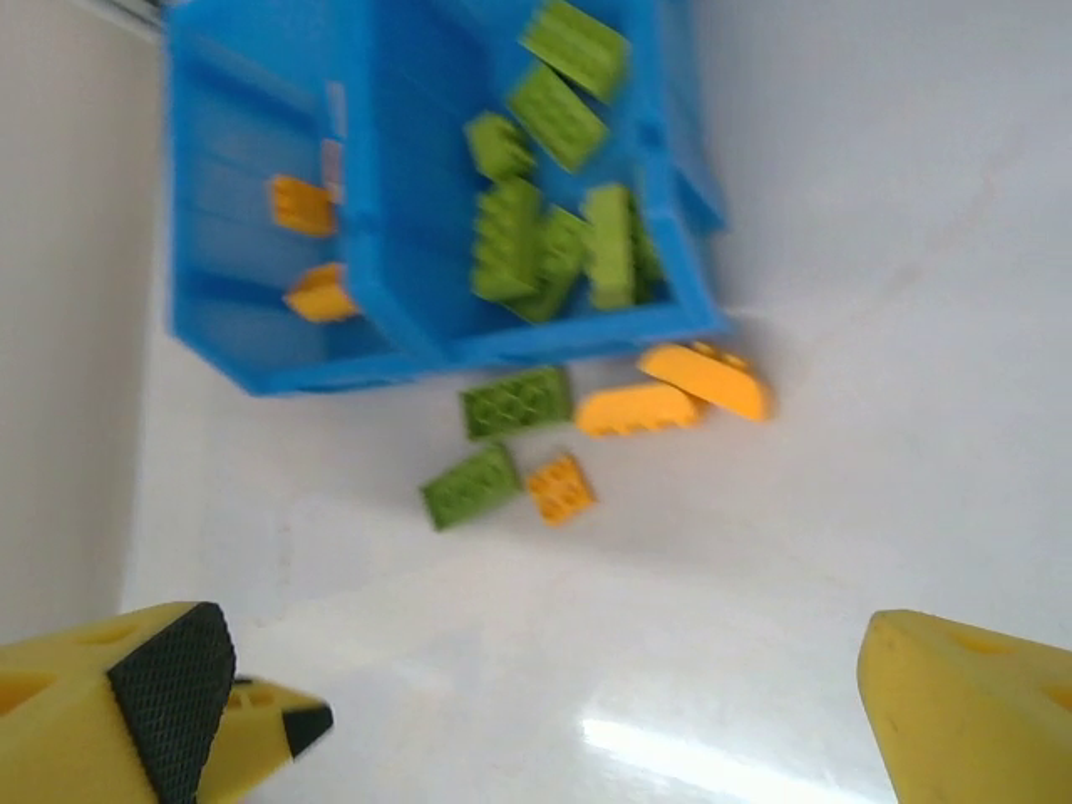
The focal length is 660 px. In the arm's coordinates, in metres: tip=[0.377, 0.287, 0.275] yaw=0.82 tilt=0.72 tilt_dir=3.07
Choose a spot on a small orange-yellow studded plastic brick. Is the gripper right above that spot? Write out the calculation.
Small orange-yellow studded plastic brick: pixel (560, 489)
Going straight down, the gripper lands at: (794, 509)
Error right in the image ~ -0.123 m
Error up in the image ~ 0.006 m
Image right, in the arm's axes = (cos(yaw), sin(yaw)) = (cos(0.82), sin(0.82)) = (0.682, 0.731)
Image up, in the arm's axes = (-sin(yaw), cos(yaw)) = (-0.731, 0.682)
Move = error right * image right + error up * image up = -0.123 * (0.682, 0.731) + 0.006 * (-0.731, 0.682) = (-0.088, -0.086) m
New position = tip + move = (0.377, 0.287) + (-0.088, -0.086) = (0.289, 0.201) m
Length of the move = sqrt((-0.088)**2 + (-0.086)**2) = 0.123 m
Lined up (within 0.02 m)? 0.123 >= 0.02, so no
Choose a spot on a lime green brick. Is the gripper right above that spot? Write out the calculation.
Lime green brick: pixel (486, 478)
Going straight down, the gripper lands at: (794, 509)
Error right in the image ~ -0.172 m
Error up in the image ~ 0.012 m
Image right, in the arm's axes = (cos(yaw), sin(yaw)) = (cos(0.82), sin(0.82)) = (0.682, 0.731)
Image up, in the arm's axes = (-sin(yaw), cos(yaw)) = (-0.731, 0.682)
Move = error right * image right + error up * image up = -0.172 * (0.682, 0.731) + 0.012 * (-0.731, 0.682) = (-0.126, -0.118) m
New position = tip + move = (0.377, 0.287) + (-0.126, -0.118) = (0.251, 0.169) m
Length of the move = sqrt((-0.126)**2 + (-0.118)**2) = 0.173 m
Lined up (within 0.02 m)? 0.173 >= 0.02, so no
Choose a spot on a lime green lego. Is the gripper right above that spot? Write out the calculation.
Lime green lego: pixel (545, 104)
Going straight down, the gripper lands at: (794, 509)
Error right in the image ~ -0.126 m
Error up in the image ~ 0.224 m
Image right, in the arm's axes = (cos(yaw), sin(yaw)) = (cos(0.82), sin(0.82)) = (0.682, 0.731)
Image up, in the arm's axes = (-sin(yaw), cos(yaw)) = (-0.731, 0.682)
Move = error right * image right + error up * image up = -0.126 * (0.682, 0.731) + 0.224 * (-0.731, 0.682) = (-0.250, 0.061) m
New position = tip + move = (0.377, 0.287) + (-0.250, 0.061) = (0.127, 0.348) m
Length of the move = sqrt((-0.250)**2 + 0.061**2) = 0.257 m
Lined up (within 0.02 m)? 0.257 >= 0.02, so no
